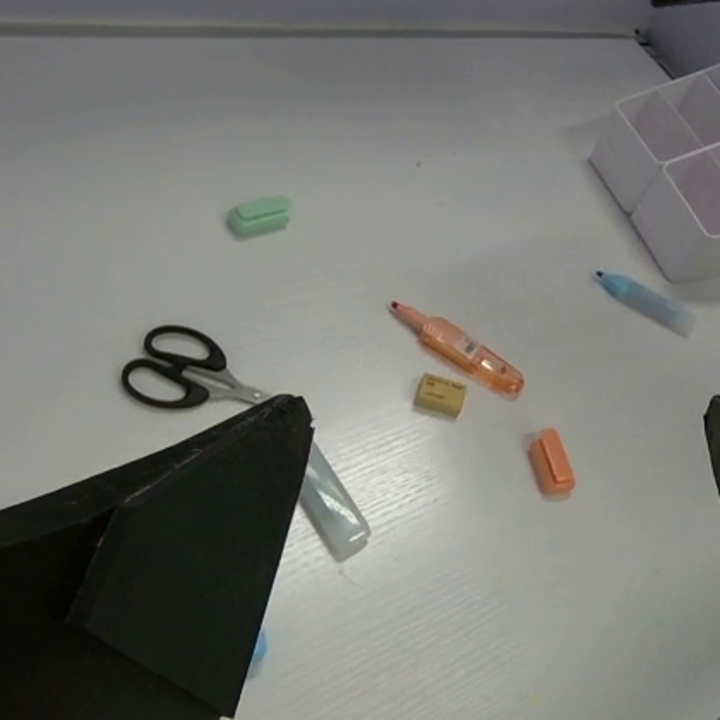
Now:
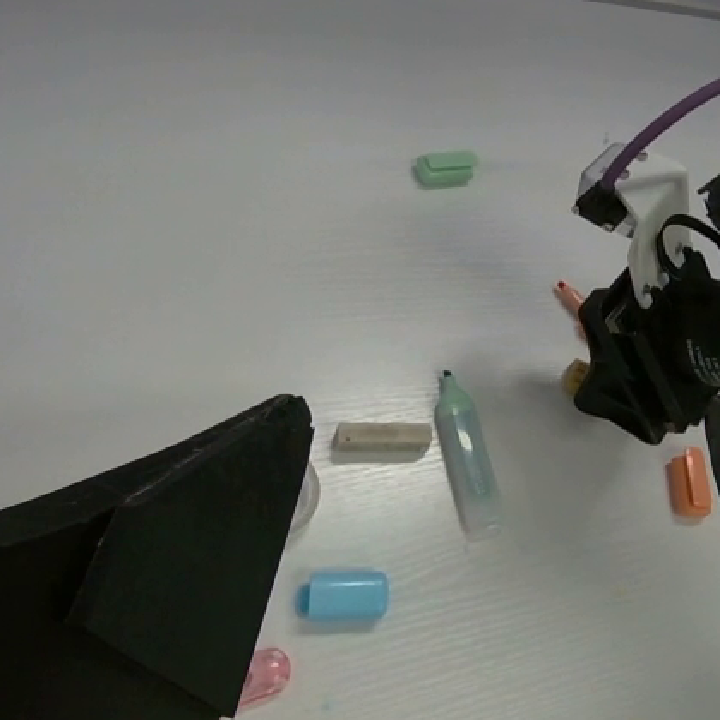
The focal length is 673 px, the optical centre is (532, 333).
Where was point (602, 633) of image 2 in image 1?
[491, 621]
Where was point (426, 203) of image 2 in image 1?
[243, 252]
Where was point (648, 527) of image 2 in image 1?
[519, 511]
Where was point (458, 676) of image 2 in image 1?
[353, 697]
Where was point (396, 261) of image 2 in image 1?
[222, 313]
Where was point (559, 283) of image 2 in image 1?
[393, 304]
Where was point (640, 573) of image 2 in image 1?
[518, 556]
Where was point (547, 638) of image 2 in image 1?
[437, 639]
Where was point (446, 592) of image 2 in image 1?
[327, 620]
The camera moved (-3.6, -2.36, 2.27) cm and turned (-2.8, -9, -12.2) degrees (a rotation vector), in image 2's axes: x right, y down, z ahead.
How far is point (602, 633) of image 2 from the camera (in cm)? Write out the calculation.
Match in image 1: (491, 621)
Lens distortion: small
Corrected for the turn = (491, 621) rotated by (2.8, 9, 12.2) degrees = (541, 578)
Parallax in x = 541 - 602 = -61 px
Pixels from centre = 541 - 532 = 9 px
Depth = (focal length × move right - pixels from centre × move ahead) / parallax = (673 × (-3.6) - 9 × 2.27) / (-61) = (-2422.8 - 20.43) / (-61) = -2443.23 / (-61) = 40.1 cm
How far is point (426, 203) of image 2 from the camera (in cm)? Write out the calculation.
Match in image 1: (243, 252)
Lens distortion: small
Corrected for the turn = (243, 252) rotated by (2.8, 9, 12.2) degrees = (384, 177)
Parallax in x = 384 - 426 = -42 px
Pixels from centre = 384 - 532 = -148 px
Depth = (focal length × move right - pixels from centre × move ahead) / parallax = (673 × (-3.6) - (-148) × 2.27) / (-42) = (-2422.8 - (-335.96)) / (-42) = -2086.84 / (-42) = 49.7 cm
